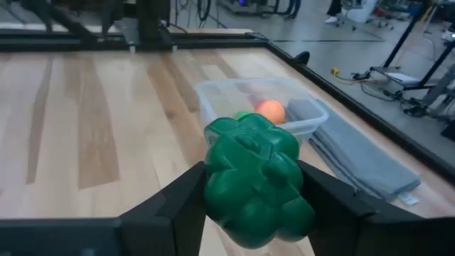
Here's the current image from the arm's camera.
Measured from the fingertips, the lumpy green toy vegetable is 3 cm away.
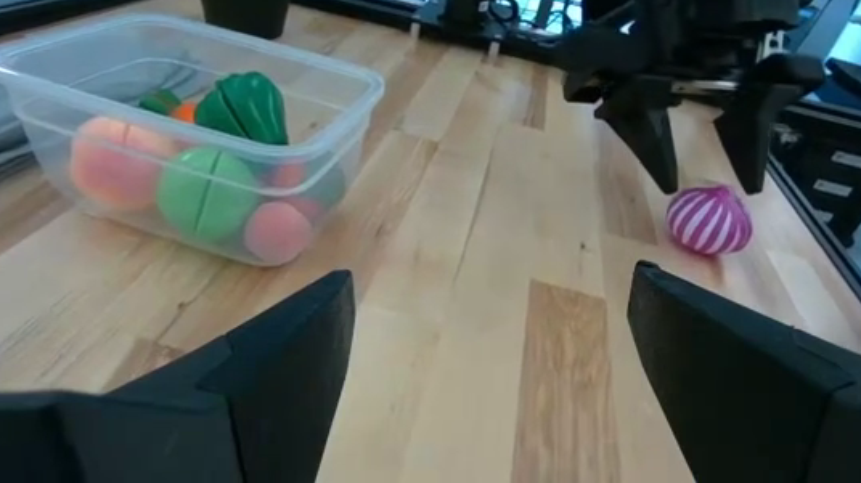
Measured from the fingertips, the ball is 30 cm away.
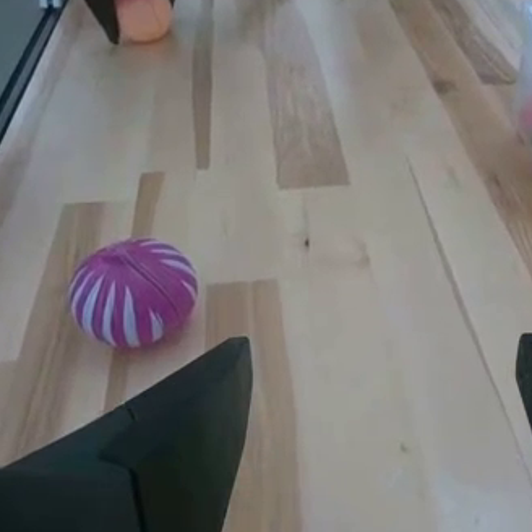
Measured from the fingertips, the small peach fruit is 44 cm away.
